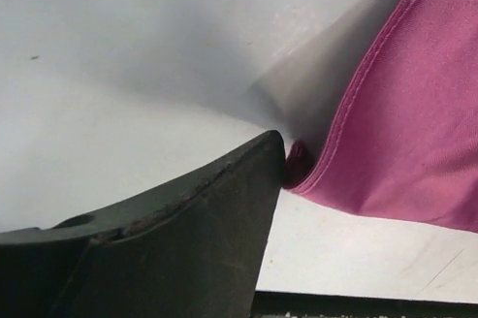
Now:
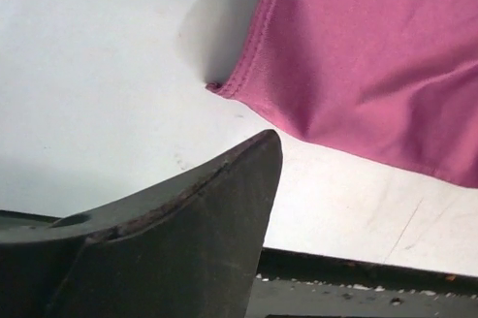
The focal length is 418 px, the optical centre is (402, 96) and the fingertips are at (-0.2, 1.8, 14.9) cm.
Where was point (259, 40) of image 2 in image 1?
[337, 133]
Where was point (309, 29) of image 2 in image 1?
[383, 115]
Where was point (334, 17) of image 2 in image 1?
[410, 102]
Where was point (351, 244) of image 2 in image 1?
[383, 287]
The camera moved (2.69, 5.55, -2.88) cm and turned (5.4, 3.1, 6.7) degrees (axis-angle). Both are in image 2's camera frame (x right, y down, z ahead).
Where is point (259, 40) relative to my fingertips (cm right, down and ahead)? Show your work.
Same point in image 1: (337, 133)
Lens distortion: small
Corrected for the turn = (337, 133) rotated by (-5.4, -3.1, -6.7) degrees = (320, 183)
Shift in y = 183 − 40 = 143 px
Pixels from centre = 183 − 96 = 87 px
Depth = (focal length × move down − pixels from centre × move ahead) ÷ shift = (418 × 5.55 − 87 × (-2.88)) ÷ 143 = (2319.9 − (-250.56)) ÷ 143 = 2570.46 ÷ 143 = 18.0 cm
Right of the camera = (x − centre x) × depth ÷ focal length = (259 − 402) × 18.0 ÷ 418 = -6.2 cm
Down from the camera = (y − centre y) × depth ÷ focal length = (40 − 96) × 18.0 ÷ 418 = -2.4 cm
Offset = (right, down, depth) − fingertips = (-6.2, -2.4, 18.0) − (-0.2, 1.8, 14.9) = (-6.0, -4.2, 3.1) cm
Would the fingertips close on that exact spot? no
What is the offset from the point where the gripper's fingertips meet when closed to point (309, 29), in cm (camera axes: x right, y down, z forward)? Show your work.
Same point in image 1: (383, 115)
Lens distortion: small
Corrected for the turn = (383, 115) rotated by (-5.4, -3.1, -6.7) degrees = (365, 158)
Shift in y = 158 − 29 = 129 px
Pixels from centre = 158 − 96 = 62 px
Depth = (focal length × move down − pixels from centre × move ahead) ÷ shift = (418 × 5.55 − 62 × (-2.88)) ÷ 129 = (2319.9 − (-178.56)) ÷ 129 = 2498.46 ÷ 129 = 19.4 cm
Right of the camera = (x − centre x) × depth ÷ focal length = (309 − 402) × 19.4 ÷ 418 = -4.3 cm
Down from the camera = (y − centre y) × depth ÷ focal length = (29 − 96) × 19.4 ÷ 418 = -3.1 cm
Offset = (right, down, depth) − fingertips = (-4.3, -3.1, 19.4) − (-0.2, 1.8, 14.9) = (-4.1, -4.9, 4.5) cm
Would the fingertips close on that exact spot? no
